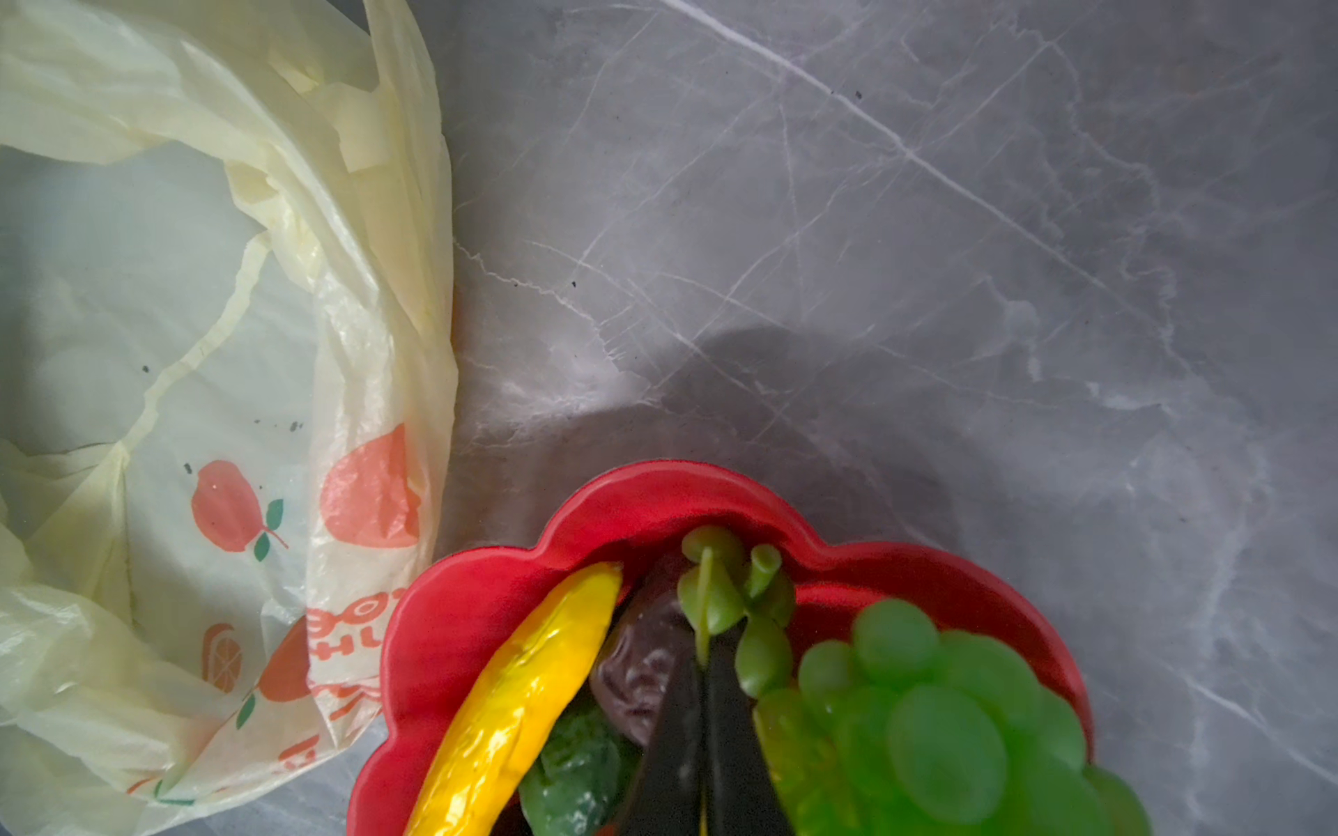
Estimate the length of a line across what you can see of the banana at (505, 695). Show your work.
Actual size ≈ 2.9 cm
Opposite edges: (478, 678), (553, 725)
Size in the image = √((553 − 478)² + (725 − 678)²) = 89 px
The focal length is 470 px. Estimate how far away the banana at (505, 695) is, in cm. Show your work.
Depth = focal length × actual size ÷ size in the image = 470 × 2.9 ÷ 89 = 15.3 cm
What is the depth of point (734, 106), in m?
0.168
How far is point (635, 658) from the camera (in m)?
0.137
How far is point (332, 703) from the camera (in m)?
0.166
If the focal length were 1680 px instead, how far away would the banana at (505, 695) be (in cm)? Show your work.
Depth = focal length × actual size ÷ size in the image = 1680 × 2.9 ÷ 89 = 54.7 cm
